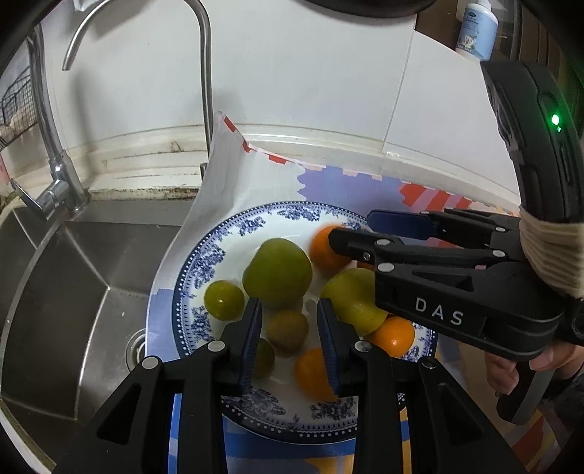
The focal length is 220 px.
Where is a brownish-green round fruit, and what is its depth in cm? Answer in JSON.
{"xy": [287, 330], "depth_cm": 13.9}
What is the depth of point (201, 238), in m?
0.198
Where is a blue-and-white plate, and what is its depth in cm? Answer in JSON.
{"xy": [276, 410], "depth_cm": 11.3}
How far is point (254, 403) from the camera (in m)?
0.114
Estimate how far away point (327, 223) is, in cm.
23.1
